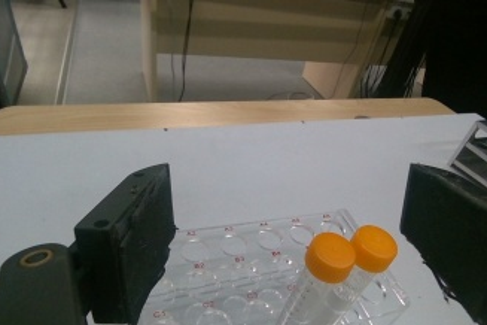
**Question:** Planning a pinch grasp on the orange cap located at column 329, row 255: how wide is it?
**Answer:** approx. 1.9 cm

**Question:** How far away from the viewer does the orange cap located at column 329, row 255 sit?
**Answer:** approx. 14.1 cm

